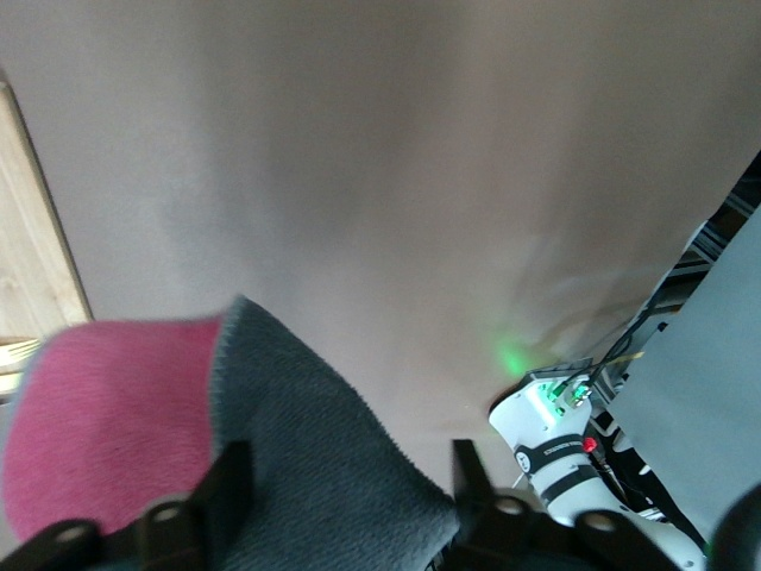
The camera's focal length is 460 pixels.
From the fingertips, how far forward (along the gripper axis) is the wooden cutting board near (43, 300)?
10.6 inches in the pointing direction.

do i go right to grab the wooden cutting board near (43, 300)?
no

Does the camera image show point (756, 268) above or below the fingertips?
Point (756, 268) appears above the fingertips in the camera image.

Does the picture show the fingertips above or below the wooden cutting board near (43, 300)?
In the picture, the fingertips are below the wooden cutting board near (43, 300).

